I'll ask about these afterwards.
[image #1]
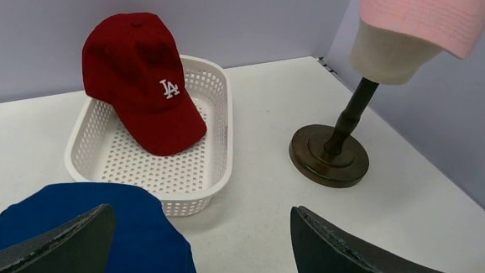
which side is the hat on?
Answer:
left
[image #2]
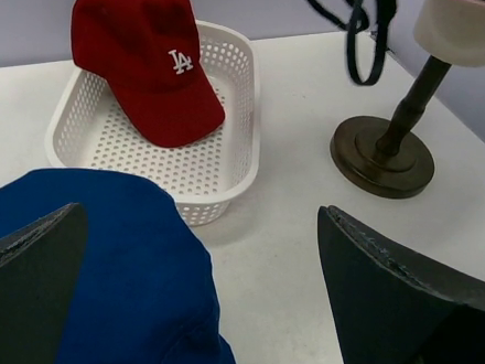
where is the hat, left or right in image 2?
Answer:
left
